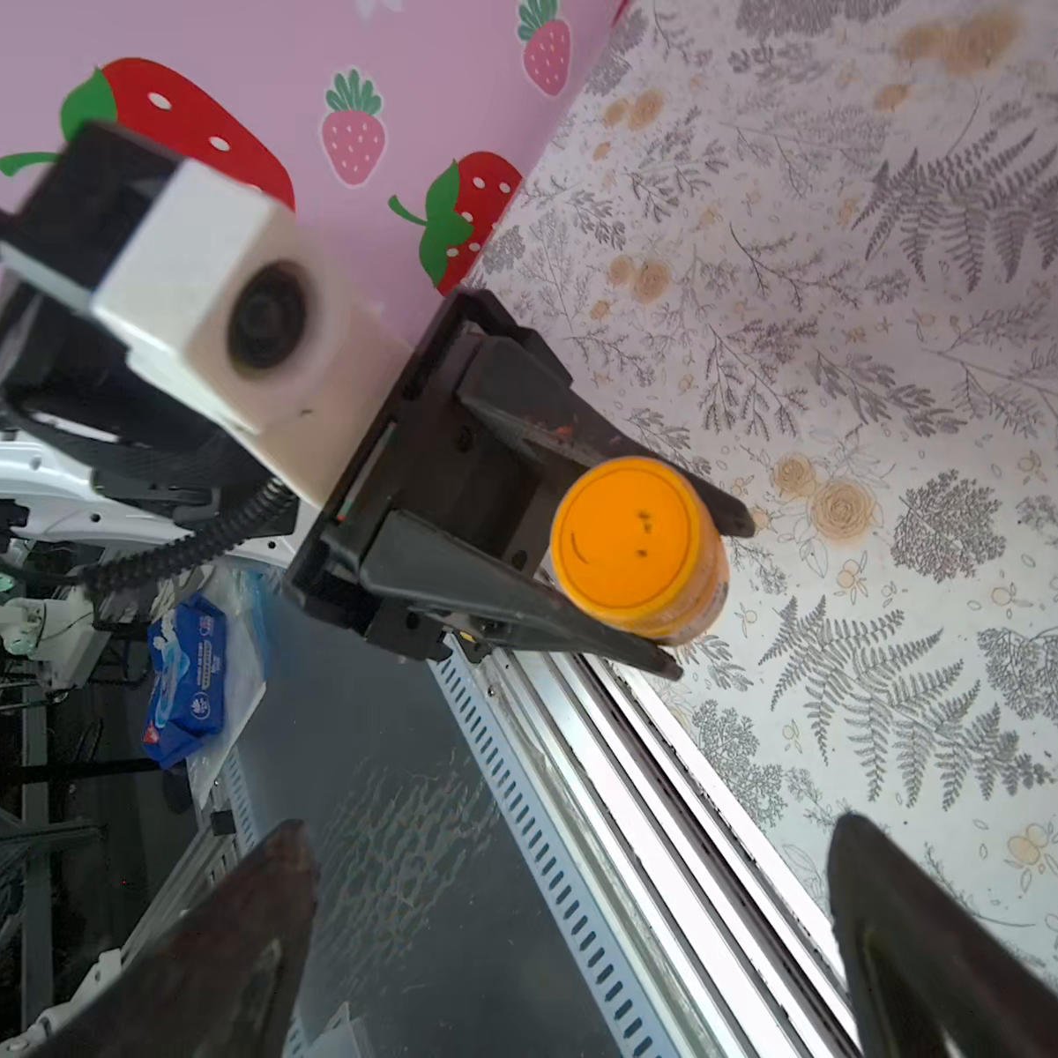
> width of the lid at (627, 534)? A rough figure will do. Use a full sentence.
The lid at (627, 534) is roughly 3 centimetres across.
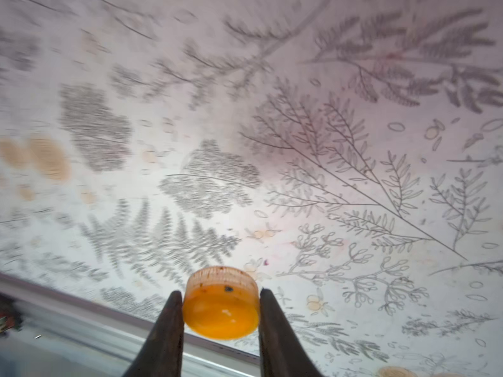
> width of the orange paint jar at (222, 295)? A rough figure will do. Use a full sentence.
The orange paint jar at (222, 295) is roughly 3 centimetres across.
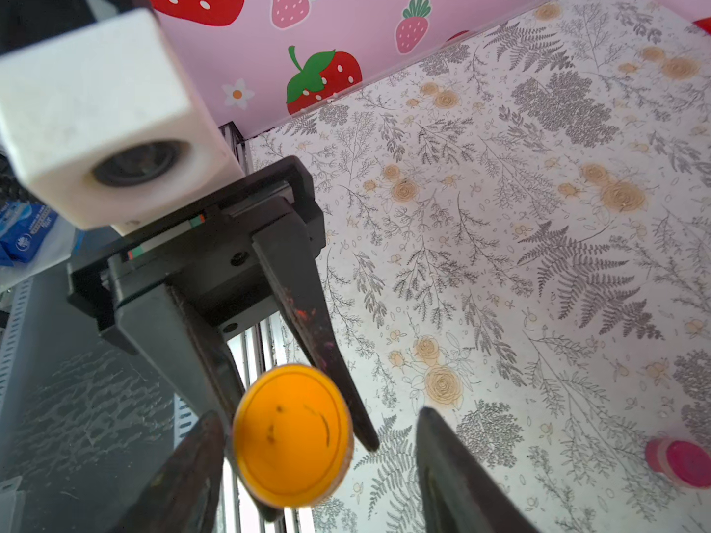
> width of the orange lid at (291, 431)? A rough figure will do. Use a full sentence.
The orange lid at (291, 431) is roughly 3 centimetres across.
